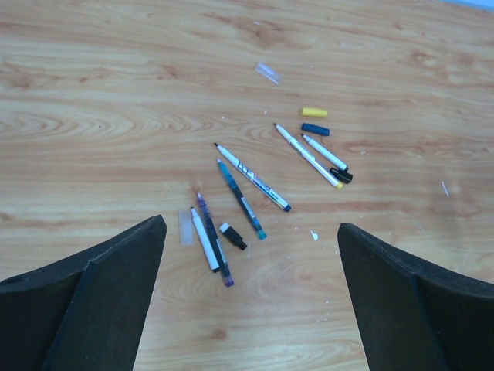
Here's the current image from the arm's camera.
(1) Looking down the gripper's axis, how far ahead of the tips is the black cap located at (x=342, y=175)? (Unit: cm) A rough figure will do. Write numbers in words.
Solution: twenty-one centimetres
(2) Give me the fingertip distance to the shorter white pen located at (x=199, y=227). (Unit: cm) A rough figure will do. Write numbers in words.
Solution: twenty-three centimetres
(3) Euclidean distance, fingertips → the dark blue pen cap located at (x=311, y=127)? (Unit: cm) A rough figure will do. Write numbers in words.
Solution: thirty-three centimetres
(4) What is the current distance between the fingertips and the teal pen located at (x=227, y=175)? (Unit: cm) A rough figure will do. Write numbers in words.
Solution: twenty-five centimetres
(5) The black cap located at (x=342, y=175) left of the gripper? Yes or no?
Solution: no
